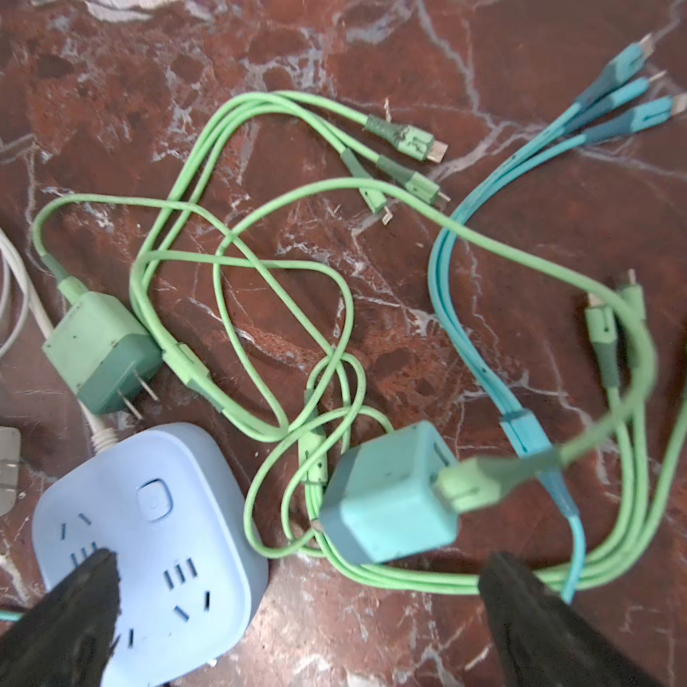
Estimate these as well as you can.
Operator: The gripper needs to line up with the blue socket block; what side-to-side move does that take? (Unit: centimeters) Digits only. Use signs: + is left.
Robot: -3
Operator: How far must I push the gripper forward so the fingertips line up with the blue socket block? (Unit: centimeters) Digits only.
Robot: 2
